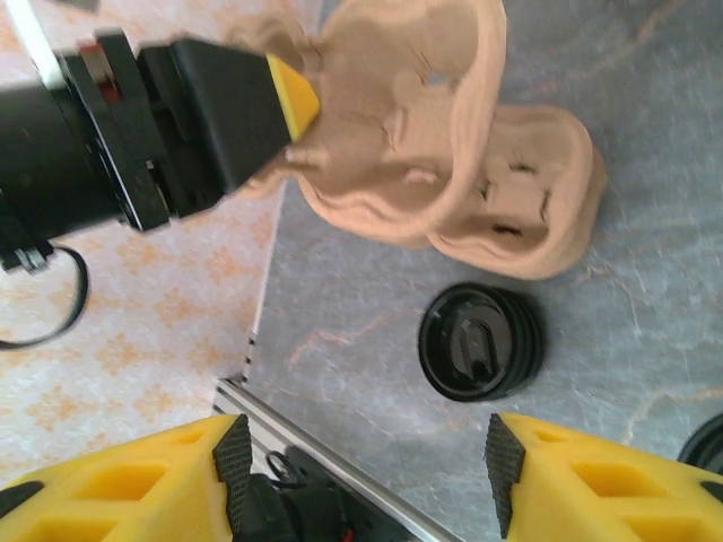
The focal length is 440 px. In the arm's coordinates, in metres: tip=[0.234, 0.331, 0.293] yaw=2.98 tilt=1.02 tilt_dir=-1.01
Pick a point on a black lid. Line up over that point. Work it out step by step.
Black lid: pixel (480, 332)
Spot straight below the gripper: (687, 394)
Offset right in the image ≈ -0.118 m
Offset up in the image ≈ 0.046 m
Image right, in the arm's axes = (cos(yaw), sin(yaw)) = (cos(2.98), sin(2.98)) = (-0.987, 0.161)
Image up, in the arm's axes = (-sin(yaw), cos(yaw)) = (-0.161, -0.987)
Move = offset right · image right + offset up · image up = -0.118 · (-0.987, 0.161) + 0.046 · (-0.161, -0.987) = (0.109, -0.064) m
Goal = tip + move = (0.234, 0.331) + (0.109, -0.064) = (0.343, 0.267) m
Distance to move = √(0.109² + (-0.064)²) = 0.126 m
Lined up to begin with (within 0.02 m)? 0.126 ≥ 0.02, so no
